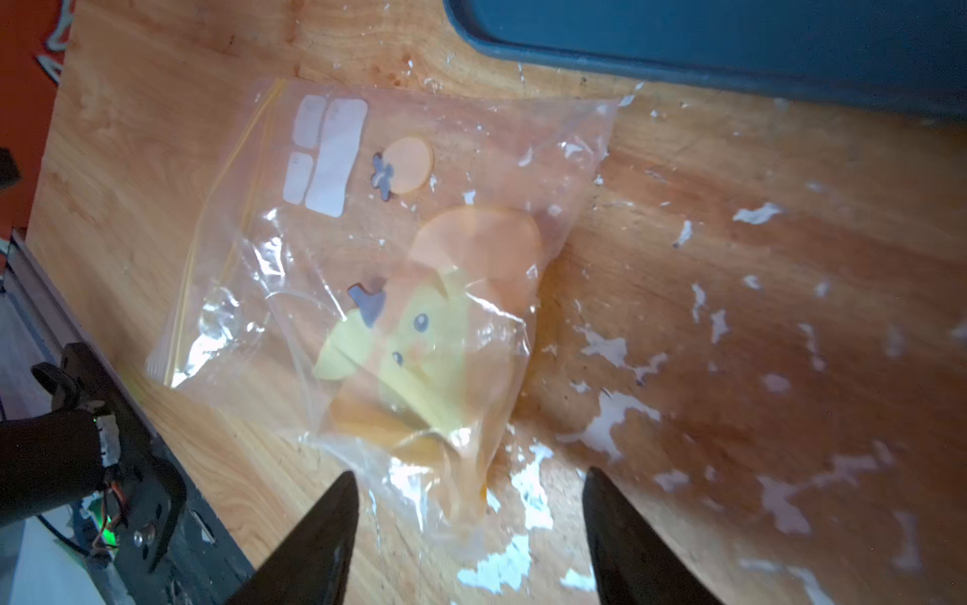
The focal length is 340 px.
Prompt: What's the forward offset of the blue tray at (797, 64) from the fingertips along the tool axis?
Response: Roughly 60 mm.

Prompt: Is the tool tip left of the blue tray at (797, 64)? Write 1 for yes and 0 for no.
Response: 1

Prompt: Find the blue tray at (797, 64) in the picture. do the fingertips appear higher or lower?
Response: Lower.

